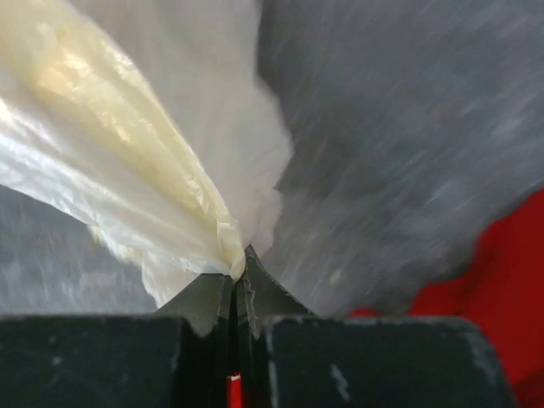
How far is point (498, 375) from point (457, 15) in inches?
7.73

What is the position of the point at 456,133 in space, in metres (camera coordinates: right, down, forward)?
(0.088, -0.034, 0.187)

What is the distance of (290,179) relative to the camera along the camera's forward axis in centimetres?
21.5

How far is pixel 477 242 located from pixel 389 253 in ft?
0.131

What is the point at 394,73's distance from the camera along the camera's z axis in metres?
0.194

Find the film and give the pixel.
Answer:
[107, 144]

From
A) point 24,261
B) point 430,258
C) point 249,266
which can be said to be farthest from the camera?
point 24,261

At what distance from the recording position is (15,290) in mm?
303

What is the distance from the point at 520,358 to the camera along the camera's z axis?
16.5 centimetres

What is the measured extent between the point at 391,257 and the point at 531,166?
7.4 cm

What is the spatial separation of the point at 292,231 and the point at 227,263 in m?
0.108

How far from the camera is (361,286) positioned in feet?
0.671

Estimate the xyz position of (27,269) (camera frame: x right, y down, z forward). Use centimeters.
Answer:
(-20.6, 5.5, 29.6)

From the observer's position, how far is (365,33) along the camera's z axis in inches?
7.80

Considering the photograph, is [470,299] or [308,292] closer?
[470,299]

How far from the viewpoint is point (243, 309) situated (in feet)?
0.269

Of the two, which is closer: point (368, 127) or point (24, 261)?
point (368, 127)

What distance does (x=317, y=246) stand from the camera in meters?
0.211
